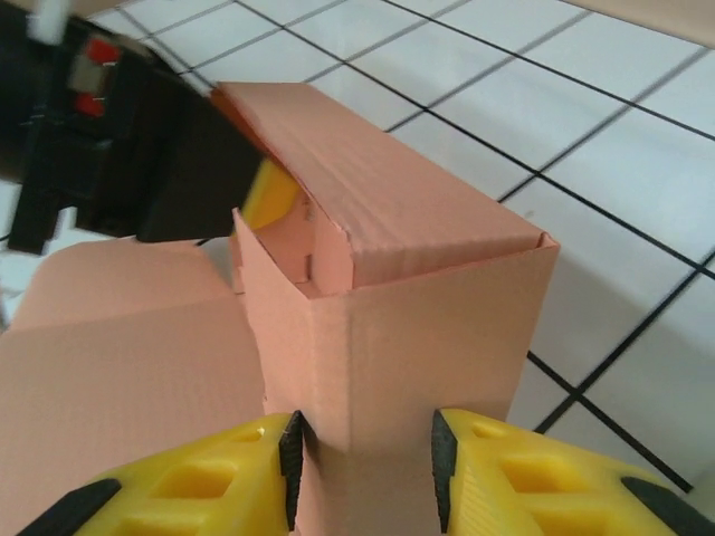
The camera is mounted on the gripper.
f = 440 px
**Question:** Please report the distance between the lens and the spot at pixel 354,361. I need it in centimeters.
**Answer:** 7.8 centimeters

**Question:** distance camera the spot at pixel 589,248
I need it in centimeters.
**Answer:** 23.5 centimeters

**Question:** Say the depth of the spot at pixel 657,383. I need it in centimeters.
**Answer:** 19.0 centimeters

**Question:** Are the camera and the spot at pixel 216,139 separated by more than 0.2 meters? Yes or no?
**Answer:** No

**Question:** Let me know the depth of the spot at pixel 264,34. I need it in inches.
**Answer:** 16.7 inches

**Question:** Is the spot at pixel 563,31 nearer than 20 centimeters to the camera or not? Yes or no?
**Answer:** No

